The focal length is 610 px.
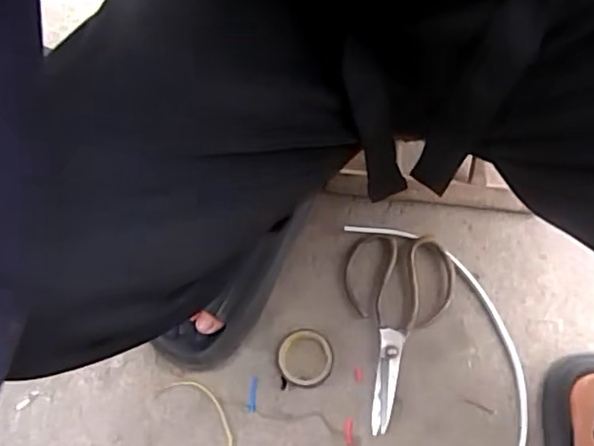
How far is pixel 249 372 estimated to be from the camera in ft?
2.11

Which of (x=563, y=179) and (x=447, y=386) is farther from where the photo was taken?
(x=447, y=386)

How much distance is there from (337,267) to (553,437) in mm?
269

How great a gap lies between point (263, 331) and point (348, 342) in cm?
9.2

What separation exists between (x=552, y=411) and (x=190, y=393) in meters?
0.36

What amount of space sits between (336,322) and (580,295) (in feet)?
0.85

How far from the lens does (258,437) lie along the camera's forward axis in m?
0.62

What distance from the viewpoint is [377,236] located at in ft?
2.23

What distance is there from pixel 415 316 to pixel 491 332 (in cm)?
8.0

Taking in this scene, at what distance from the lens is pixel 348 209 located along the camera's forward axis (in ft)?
2.28

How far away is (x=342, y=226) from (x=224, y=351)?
19.0 centimetres

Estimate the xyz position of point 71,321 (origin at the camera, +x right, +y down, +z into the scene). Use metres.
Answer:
(-0.109, 0.047, 0.295)

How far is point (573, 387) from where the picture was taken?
583mm

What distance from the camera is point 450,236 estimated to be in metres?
0.68

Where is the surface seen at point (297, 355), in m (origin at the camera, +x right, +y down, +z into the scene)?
(0.000, 0.138, 0.635)

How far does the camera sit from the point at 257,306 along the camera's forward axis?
2.129 feet

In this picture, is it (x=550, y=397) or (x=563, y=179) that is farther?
(x=550, y=397)

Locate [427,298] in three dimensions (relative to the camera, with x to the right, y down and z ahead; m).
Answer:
(0.139, 0.080, 0.651)

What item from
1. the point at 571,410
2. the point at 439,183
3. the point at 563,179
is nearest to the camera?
the point at 563,179

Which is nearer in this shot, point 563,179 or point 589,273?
point 563,179

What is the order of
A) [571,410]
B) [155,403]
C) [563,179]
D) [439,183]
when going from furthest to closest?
[155,403] → [571,410] → [439,183] → [563,179]

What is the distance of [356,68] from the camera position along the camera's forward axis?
39.7 cm

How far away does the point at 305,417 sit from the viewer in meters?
0.62
